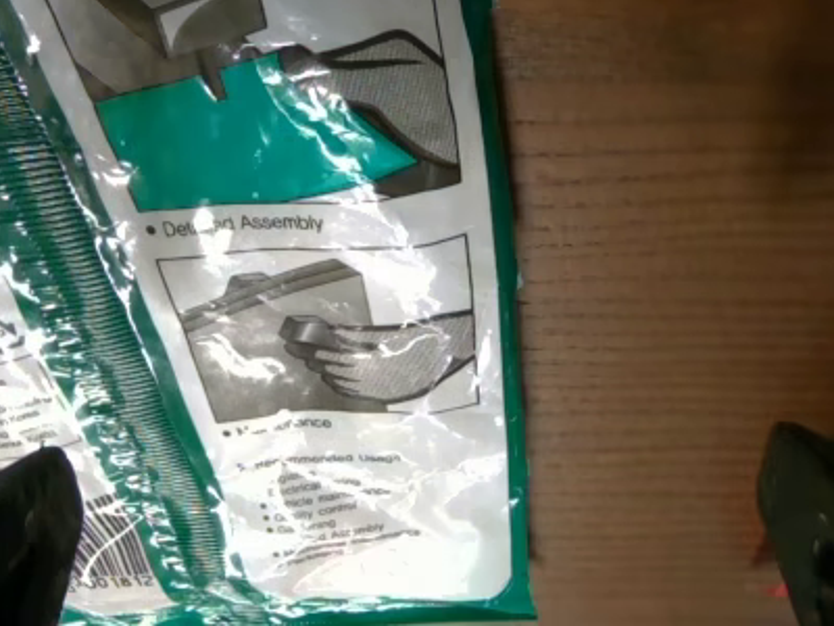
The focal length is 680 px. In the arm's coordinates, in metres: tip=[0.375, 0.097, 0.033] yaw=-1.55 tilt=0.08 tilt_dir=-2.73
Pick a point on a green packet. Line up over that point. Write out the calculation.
Green packet: pixel (128, 247)
Spot straight below the gripper: (397, 362)
Gap right in the image ≈ -0.042 m
Gap up in the image ≈ 0.025 m
Image right, in the arm's axes = (cos(yaw), sin(yaw)) = (cos(-1.55), sin(-1.55)) = (0.021, -1.000)
Image up, in the arm's axes = (-sin(yaw), cos(yaw)) = (1.000, 0.021)
Move = gap right × image right + gap up × image up = -0.042 × (0.021, -1.000) + 0.025 × (1.000, 0.021) = (0.024, 0.043) m
Goal = tip + move = (0.375, 0.097) + (0.024, 0.043) = (0.399, 0.140) m
Length of the move = √(0.024² + 0.043²) = 0.049 m
Lined up before the move (within 0.02 m)? 0.049 ≥ 0.02, so no
